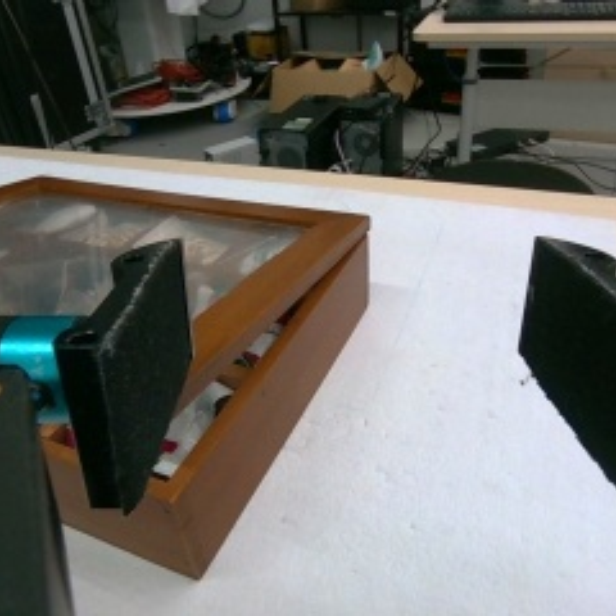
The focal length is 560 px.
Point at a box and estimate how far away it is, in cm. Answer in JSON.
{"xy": [322, 73], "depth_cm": 246.6}
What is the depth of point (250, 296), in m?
0.250
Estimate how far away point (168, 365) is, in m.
0.099
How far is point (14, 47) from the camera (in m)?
2.201
